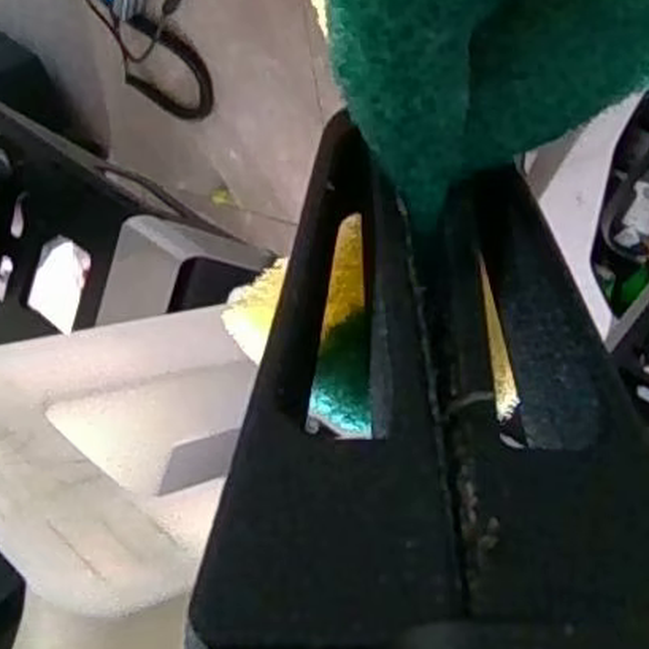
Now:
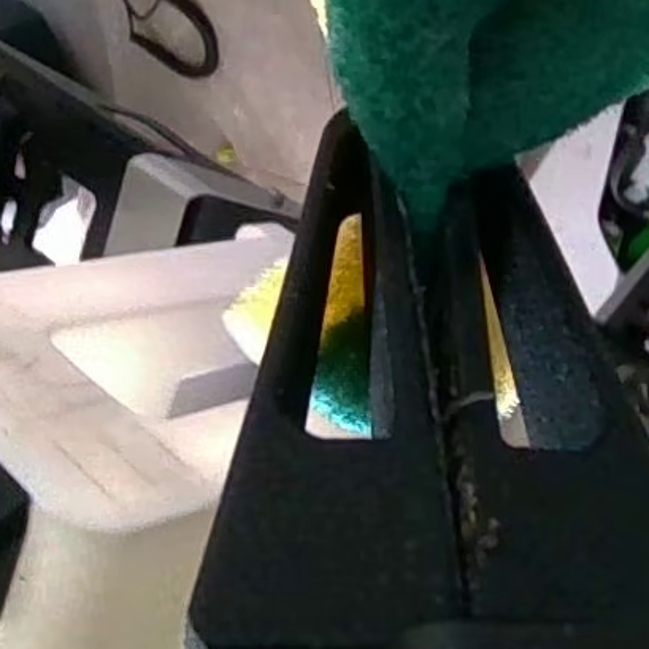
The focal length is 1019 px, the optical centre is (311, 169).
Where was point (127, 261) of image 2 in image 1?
[120, 329]
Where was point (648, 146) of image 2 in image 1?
[639, 191]
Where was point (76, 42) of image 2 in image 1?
[72, 84]
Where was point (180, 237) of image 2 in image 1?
[172, 301]
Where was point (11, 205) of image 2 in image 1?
[7, 261]
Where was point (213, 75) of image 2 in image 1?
[208, 117]
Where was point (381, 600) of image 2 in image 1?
on the gripper
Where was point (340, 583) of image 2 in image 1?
on the gripper
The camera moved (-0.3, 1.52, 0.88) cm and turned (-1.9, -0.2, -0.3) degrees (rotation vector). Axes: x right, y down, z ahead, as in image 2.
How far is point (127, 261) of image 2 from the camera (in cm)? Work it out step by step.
Same point in image 1: (120, 329)
Lens distortion: small
With the camera's turn undone = (120, 329) rotated by (1.9, 0.2, 0.3) degrees = (124, 293)
Disparity in y = 293 - 261 = 32 px
Pixels from centre = 293 - 169 = 124 px
Depth = (focal length × move down - pixels from centre × move ahead) / disparity = (1019 × 1.52 - 124 × 0.88) / 32 = (1548.88 - 109.12) / 32 = 1439.76 / 32 = 45.0 cm
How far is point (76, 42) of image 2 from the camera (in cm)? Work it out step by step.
Same point in image 1: (72, 84)
Lens distortion: small
With the camera's turn undone = (72, 84) rotated by (1.9, 0.2, 0.3) degrees = (75, 49)
Disparity in y = 49 - 42 = 7 px, too small to triangulate
Depth by eye ≈ 219.6 cm
